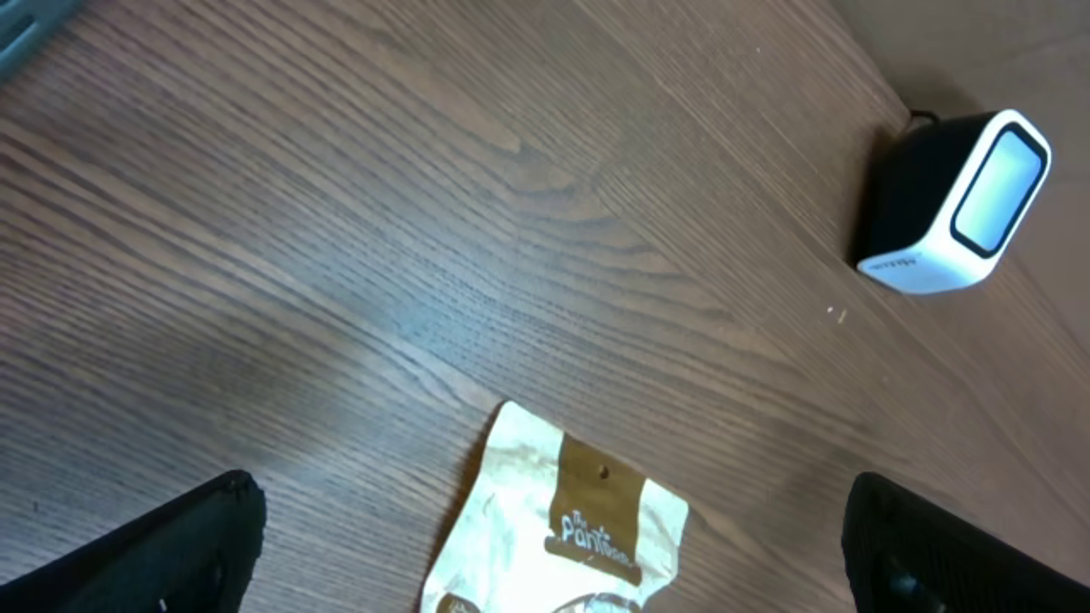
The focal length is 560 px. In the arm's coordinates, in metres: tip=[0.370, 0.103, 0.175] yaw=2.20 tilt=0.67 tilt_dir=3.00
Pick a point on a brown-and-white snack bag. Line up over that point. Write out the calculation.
Brown-and-white snack bag: pixel (562, 545)
Going straight down, the gripper lands at: (353, 378)
Gap right in the image ≈ 0.103 m
Gap up in the image ≈ -0.091 m
Image right, in the arm's axes = (cos(yaw), sin(yaw)) = (cos(2.20), sin(2.20)) = (-0.589, 0.808)
Image up, in the arm's axes = (-sin(yaw), cos(yaw)) = (-0.808, -0.589)
Move = gap right × image right + gap up × image up = 0.103 × (-0.589, 0.808) + (-0.091) × (-0.808, -0.589) = (0.013, 0.137) m
Goal = tip + move = (0.370, 0.103) + (0.013, 0.137) = (0.383, 0.240) m
Length of the move = √(0.013² + 0.137²) = 0.138 m
Lined up to begin with (within 0.02 m)? 0.138 ≥ 0.02, so no
